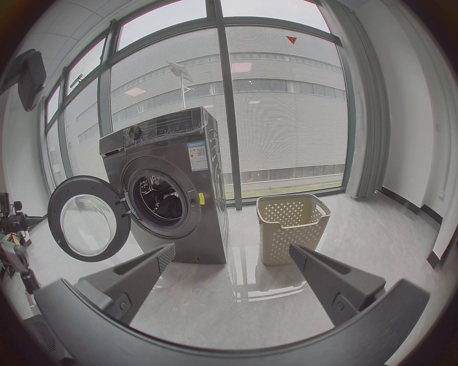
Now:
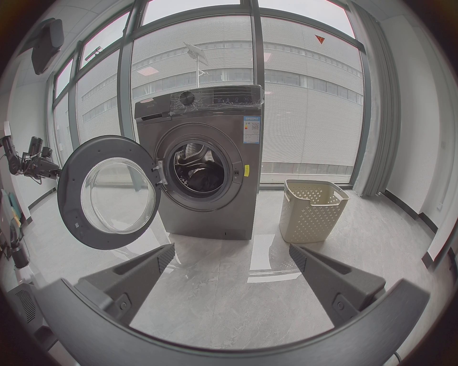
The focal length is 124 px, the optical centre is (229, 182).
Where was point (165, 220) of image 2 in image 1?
[141, 245]
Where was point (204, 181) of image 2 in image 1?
[170, 208]
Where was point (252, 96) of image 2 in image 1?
[192, 121]
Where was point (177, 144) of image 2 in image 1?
[136, 177]
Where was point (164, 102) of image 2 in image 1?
[119, 137]
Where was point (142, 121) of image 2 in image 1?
[105, 157]
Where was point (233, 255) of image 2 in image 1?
[207, 280]
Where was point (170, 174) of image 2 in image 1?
[137, 204]
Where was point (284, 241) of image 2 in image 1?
[262, 263]
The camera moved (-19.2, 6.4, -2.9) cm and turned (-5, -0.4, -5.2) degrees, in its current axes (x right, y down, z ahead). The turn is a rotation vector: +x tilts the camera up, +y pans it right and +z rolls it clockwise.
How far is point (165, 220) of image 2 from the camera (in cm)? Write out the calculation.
Same point in image 1: (141, 245)
Lens distortion: too large to triangulate
Estimated depth ≈ 73.1 cm
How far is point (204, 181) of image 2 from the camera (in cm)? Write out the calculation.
Same point in image 1: (170, 208)
Lens distortion: too large to triangulate
Estimated depth ≈ 67.2 cm
